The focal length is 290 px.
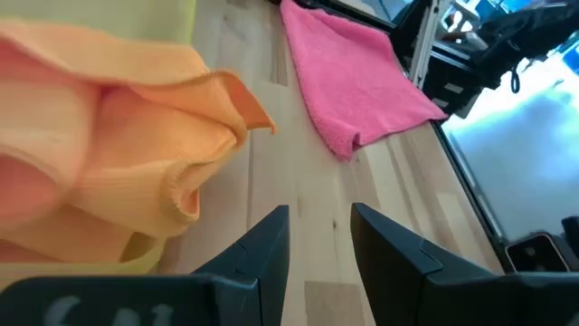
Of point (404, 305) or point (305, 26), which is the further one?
point (305, 26)

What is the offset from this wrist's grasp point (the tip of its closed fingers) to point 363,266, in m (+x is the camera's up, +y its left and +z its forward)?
(-0.013, -0.012, -0.017)

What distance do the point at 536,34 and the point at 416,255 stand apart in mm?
716

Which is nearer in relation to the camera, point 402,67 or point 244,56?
point 244,56

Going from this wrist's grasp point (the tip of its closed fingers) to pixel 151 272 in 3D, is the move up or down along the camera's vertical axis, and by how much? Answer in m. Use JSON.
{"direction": "down", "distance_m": 0.045}

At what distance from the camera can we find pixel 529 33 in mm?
562

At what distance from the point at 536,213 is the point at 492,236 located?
2.075 metres

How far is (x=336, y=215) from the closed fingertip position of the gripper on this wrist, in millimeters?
154

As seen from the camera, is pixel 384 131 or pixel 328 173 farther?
pixel 384 131

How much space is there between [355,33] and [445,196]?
29.4 centimetres

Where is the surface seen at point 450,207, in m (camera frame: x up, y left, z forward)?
(-0.047, -0.180, 0.330)

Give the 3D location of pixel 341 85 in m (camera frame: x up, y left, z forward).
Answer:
(0.106, -0.064, 0.384)

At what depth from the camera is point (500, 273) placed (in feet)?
0.971

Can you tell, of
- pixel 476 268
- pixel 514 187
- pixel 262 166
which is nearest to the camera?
pixel 476 268

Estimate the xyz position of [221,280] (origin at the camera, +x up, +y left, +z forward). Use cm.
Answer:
(-1.4, 0.9, 3.6)

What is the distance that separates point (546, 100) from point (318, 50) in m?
3.705

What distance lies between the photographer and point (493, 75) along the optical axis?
0.628m

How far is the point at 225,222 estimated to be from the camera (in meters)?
0.215

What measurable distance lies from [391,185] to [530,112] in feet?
10.791

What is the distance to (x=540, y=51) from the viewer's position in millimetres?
576

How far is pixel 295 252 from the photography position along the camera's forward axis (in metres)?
0.222

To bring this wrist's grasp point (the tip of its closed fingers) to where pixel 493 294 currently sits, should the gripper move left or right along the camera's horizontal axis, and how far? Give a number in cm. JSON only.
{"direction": "right", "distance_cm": 1.8}

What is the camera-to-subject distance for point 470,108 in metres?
0.679

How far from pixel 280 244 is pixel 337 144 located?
9.04 inches

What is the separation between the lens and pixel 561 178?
88.21 inches

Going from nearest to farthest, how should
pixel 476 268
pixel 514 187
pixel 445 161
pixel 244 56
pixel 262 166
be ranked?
pixel 476 268 → pixel 262 166 → pixel 244 56 → pixel 445 161 → pixel 514 187

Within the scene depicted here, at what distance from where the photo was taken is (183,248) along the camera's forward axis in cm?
19.2
